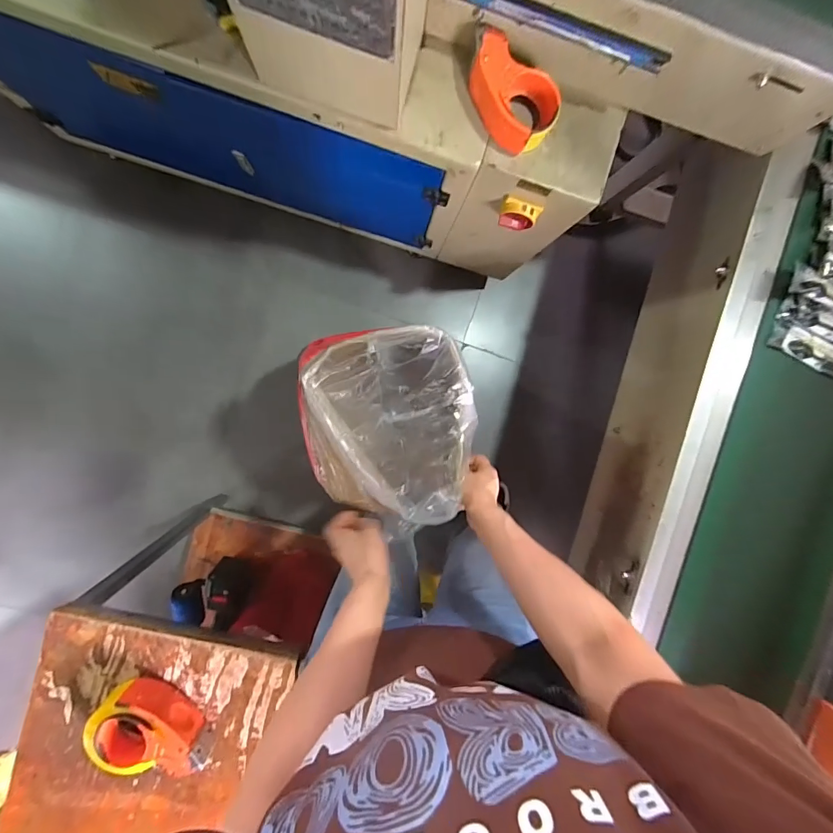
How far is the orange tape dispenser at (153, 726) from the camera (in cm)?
61.4
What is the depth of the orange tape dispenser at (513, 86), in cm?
58.9
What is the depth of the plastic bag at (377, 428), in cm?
53.9
